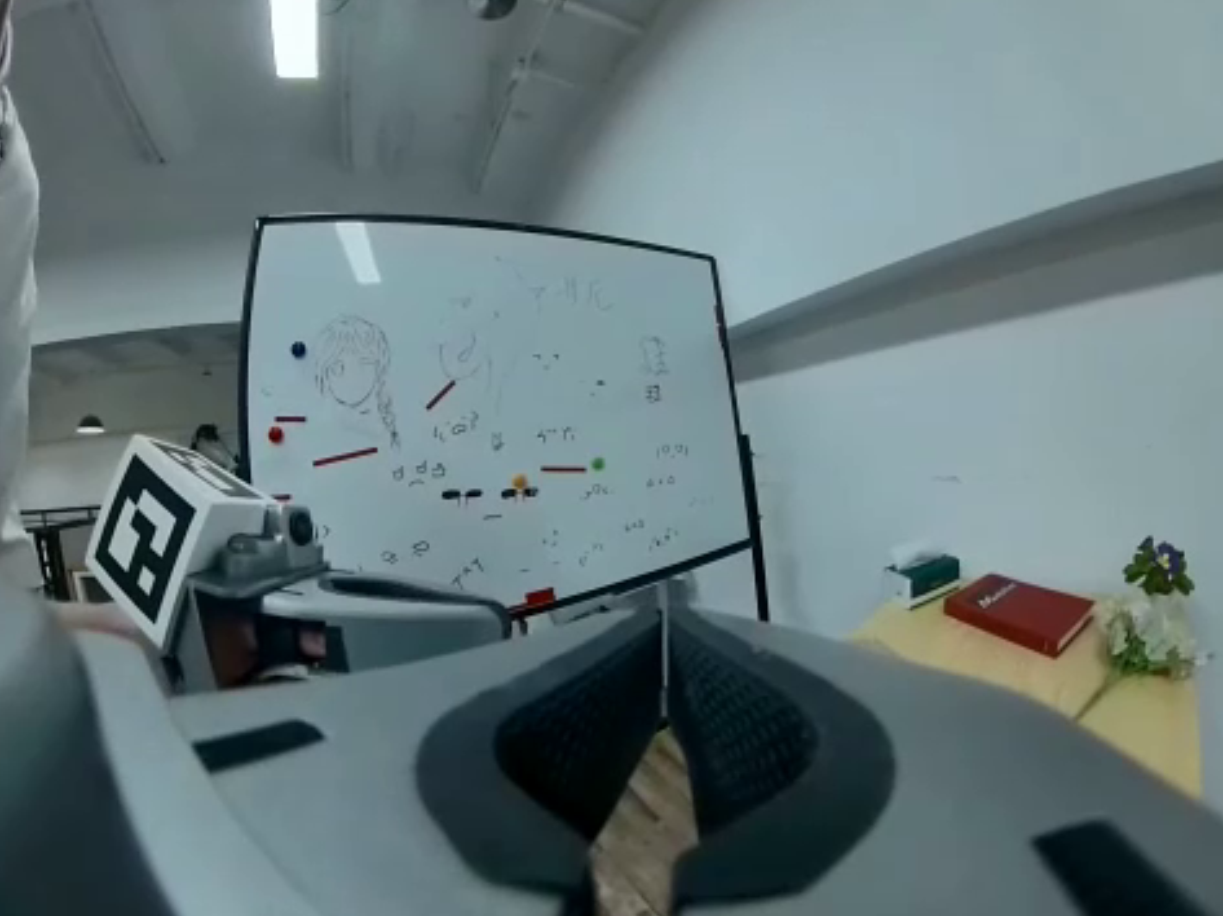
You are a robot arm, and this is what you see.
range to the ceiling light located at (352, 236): 644 millimeters
